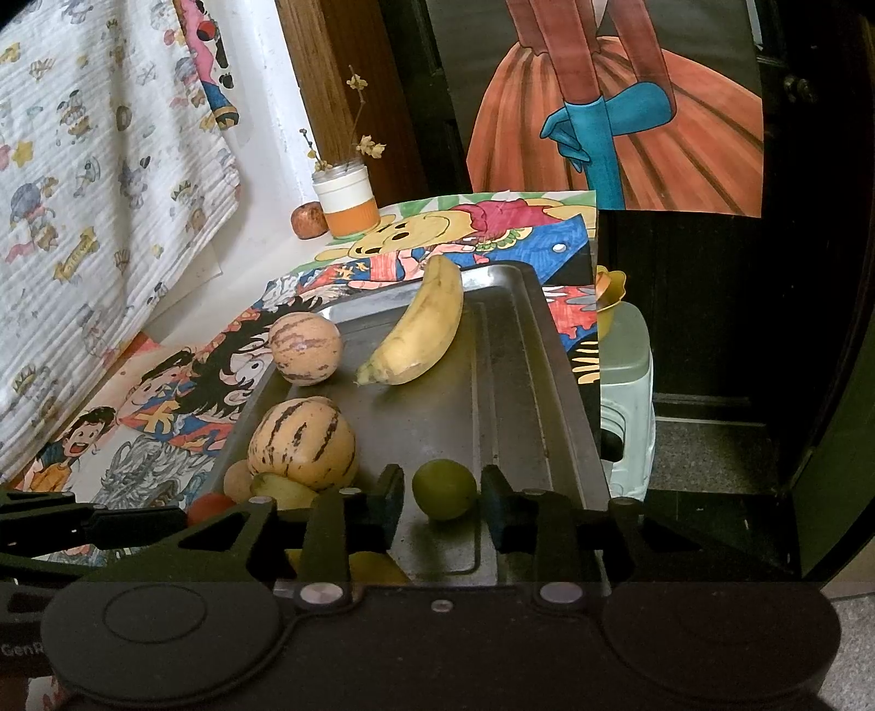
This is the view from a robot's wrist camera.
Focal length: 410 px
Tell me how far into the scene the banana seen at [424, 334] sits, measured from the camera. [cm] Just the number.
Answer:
24.5
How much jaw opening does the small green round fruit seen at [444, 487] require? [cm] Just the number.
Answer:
2.5
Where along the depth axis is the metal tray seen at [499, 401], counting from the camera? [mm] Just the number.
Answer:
216
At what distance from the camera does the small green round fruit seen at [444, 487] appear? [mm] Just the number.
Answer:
157
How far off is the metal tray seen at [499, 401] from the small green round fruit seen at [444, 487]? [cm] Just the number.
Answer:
7.2
